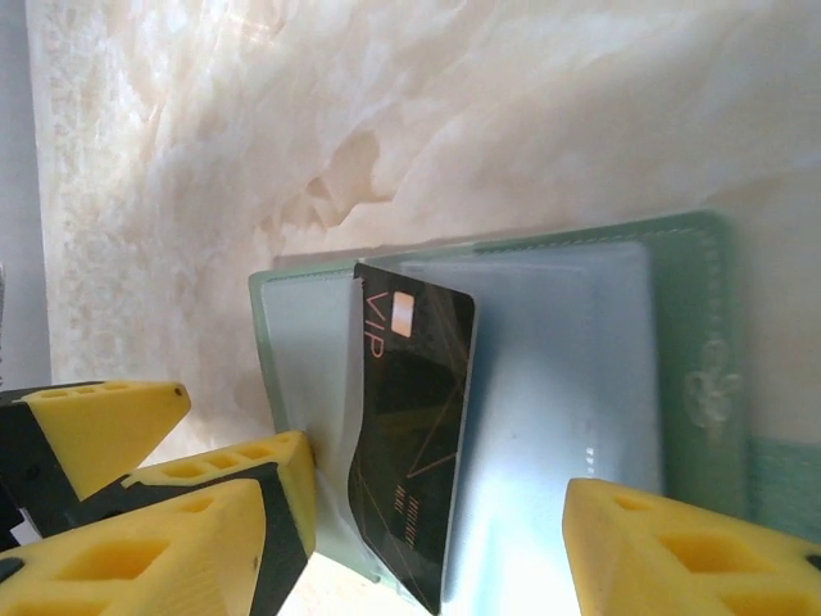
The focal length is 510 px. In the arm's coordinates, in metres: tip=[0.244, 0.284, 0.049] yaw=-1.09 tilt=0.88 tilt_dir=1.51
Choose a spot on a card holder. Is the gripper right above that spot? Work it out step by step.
Card holder: pixel (563, 358)
Where the gripper would land: (534, 455)
Gap right in the image ≈ 0.008 m
Gap up in the image ≈ 0.023 m
Image right, in the arm's axes = (cos(yaw), sin(yaw)) = (cos(-1.09), sin(-1.09)) = (0.462, -0.887)
Image up, in the arm's axes = (-sin(yaw), cos(yaw)) = (0.887, 0.462)
Move = gap right · image right + gap up · image up = 0.008 · (0.462, -0.887) + 0.023 · (0.887, 0.462) = (0.024, 0.004) m
Target = tip + move = (0.244, 0.284) + (0.024, 0.004) = (0.268, 0.288) m
Length of the move = √(0.024² + 0.004²) = 0.024 m
Lined up (within 0.02 m)? 0.024 ≥ 0.02, so no
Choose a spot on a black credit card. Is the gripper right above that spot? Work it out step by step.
Black credit card: pixel (417, 424)
Where the gripper would land: (534, 455)
Gap right in the image ≈ -0.033 m
Gap up in the image ≈ 0.003 m
Image right, in the arm's axes = (cos(yaw), sin(yaw)) = (cos(-1.09), sin(-1.09)) = (0.462, -0.887)
Image up, in the arm's axes = (-sin(yaw), cos(yaw)) = (0.887, 0.462)
Move = gap right · image right + gap up · image up = -0.033 · (0.462, -0.887) + 0.003 · (0.887, 0.462) = (-0.013, 0.031) m
Target = tip + move = (0.244, 0.284) + (-0.013, 0.031) = (0.231, 0.315) m
Length of the move = √((-0.013)² + 0.031²) = 0.034 m
Lined up (within 0.02 m)? 0.034 ≥ 0.02, so no
